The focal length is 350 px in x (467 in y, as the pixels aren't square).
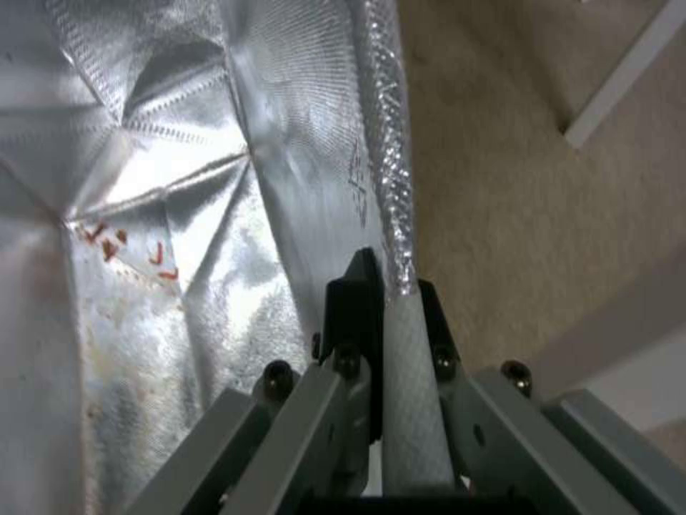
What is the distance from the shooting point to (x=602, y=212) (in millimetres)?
528

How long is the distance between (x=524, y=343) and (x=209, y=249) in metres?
0.34

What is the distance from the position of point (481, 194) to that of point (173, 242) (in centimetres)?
38.9

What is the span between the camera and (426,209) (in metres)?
0.45

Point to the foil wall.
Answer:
[179, 144]

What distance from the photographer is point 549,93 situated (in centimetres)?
64.8

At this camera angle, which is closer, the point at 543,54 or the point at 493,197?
the point at 493,197

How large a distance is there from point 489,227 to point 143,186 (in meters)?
0.40

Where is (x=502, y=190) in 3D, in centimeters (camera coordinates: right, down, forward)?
(22.6, -7.5, 49.3)

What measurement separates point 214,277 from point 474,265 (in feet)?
0.98

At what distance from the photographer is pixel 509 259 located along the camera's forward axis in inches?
17.26

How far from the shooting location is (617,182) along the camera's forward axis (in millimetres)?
575

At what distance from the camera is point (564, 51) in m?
0.73

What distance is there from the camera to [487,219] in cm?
45.9

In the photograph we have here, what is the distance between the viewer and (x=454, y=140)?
0.52 metres

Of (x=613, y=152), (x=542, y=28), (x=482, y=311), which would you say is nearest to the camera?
(x=482, y=311)

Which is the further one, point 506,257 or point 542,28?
point 542,28

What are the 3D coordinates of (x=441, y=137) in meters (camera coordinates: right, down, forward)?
(0.143, -0.137, 0.513)
